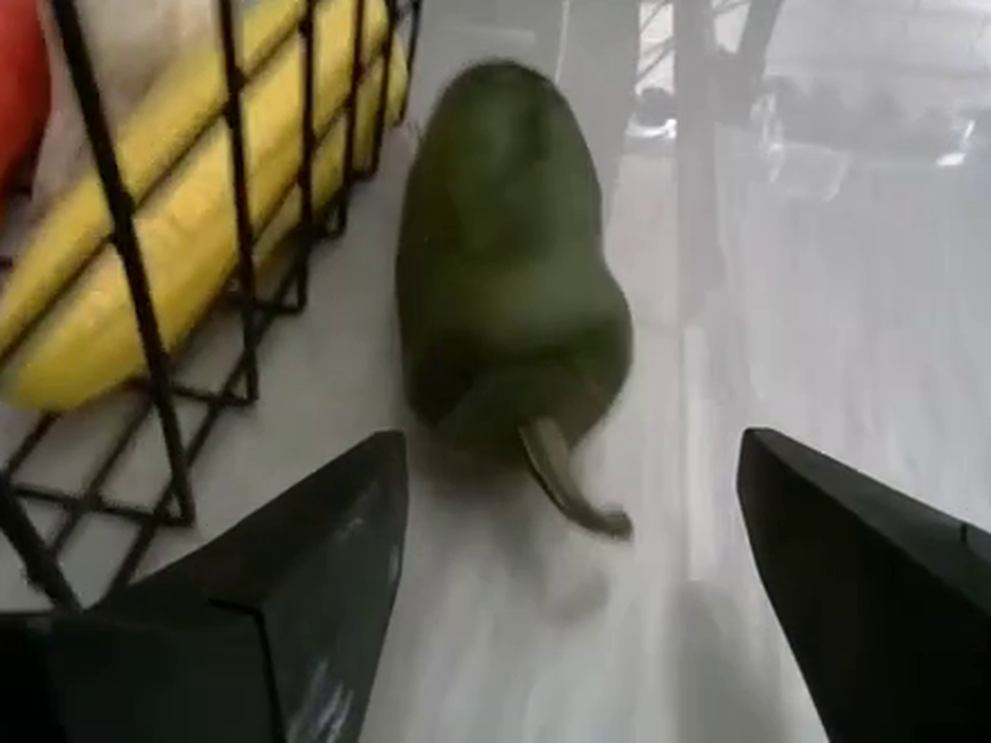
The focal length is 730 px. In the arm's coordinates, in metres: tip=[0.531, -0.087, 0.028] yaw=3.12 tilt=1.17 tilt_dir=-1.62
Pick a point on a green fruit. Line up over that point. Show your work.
Green fruit: pixel (509, 292)
Where the gripper would land: (540, 573)
Offset right in the image ≈ -0.008 m
Offset up in the image ≈ 0.032 m
Image right, in the arm's axes = (cos(yaw), sin(yaw)) = (cos(3.12), sin(3.12)) = (-1.000, 0.022)
Image up, in the arm's axes = (-sin(yaw), cos(yaw)) = (-0.022, -1.000)
Move = offset right × image right + offset up × image up = -0.008 × (-1.000, 0.022) + 0.032 × (-0.022, -1.000) = (0.007, -0.032) m
Target = tip + move = (0.531, -0.087) + (0.007, -0.032) = (0.538, -0.119) m
Distance to move = √(0.007² + (-0.032)²) = 0.033 m
Lined up before the move (within 0.02 m)? 0.033 ≥ 0.02, so no
